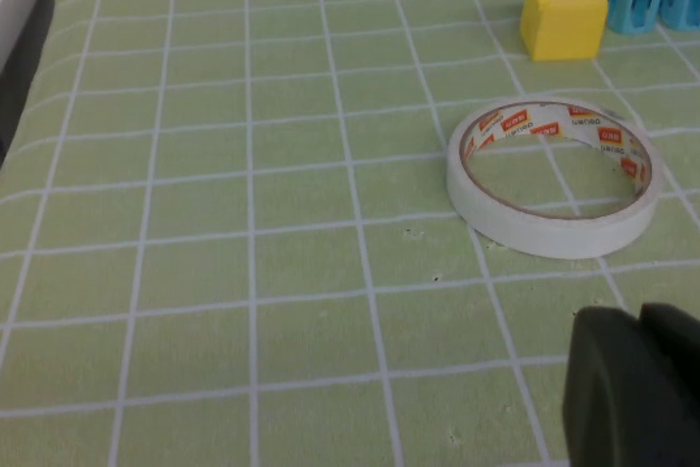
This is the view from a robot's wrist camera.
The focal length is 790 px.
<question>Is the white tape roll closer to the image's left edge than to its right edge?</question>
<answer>no</answer>
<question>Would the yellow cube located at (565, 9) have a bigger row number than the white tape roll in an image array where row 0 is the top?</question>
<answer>no</answer>
